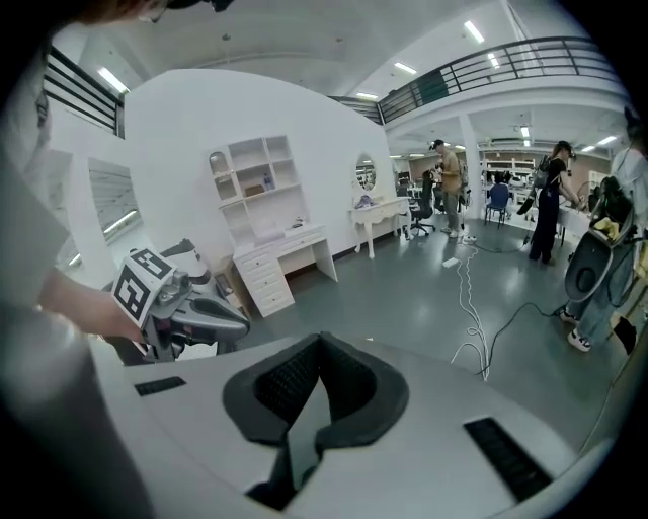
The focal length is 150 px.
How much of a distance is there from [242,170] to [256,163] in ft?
0.882

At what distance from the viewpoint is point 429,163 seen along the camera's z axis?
20.389ft

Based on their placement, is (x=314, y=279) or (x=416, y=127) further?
(x=416, y=127)

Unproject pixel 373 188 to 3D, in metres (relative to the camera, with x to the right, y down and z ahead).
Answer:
(0.861, -1.171, 2.422)

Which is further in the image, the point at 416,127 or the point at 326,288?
the point at 416,127

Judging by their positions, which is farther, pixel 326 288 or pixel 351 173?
pixel 351 173

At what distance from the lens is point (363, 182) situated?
232.4 centimetres

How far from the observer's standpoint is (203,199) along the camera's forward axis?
1503 millimetres

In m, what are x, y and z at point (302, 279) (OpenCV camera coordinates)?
(-0.297, 0.329, 2.195)

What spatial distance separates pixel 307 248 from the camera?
2296 millimetres

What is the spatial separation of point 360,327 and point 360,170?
2.251 metres

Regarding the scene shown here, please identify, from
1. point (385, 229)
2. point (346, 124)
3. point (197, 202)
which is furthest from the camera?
point (385, 229)

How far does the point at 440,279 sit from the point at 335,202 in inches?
67.78

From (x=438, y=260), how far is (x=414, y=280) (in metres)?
0.601

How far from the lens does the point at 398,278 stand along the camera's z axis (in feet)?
5.535

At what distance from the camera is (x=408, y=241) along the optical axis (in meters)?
2.490

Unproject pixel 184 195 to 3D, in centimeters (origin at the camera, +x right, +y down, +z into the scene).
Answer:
(-165.6, -73.8, 139.7)

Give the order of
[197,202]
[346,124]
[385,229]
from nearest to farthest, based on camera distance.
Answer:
[197,202] → [346,124] → [385,229]

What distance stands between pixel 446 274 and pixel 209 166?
112.84 inches

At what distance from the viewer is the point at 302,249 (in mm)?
2264

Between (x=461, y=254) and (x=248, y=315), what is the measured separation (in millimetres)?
2868

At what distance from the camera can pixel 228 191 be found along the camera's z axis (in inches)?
57.95

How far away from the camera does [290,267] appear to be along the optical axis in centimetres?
225.2
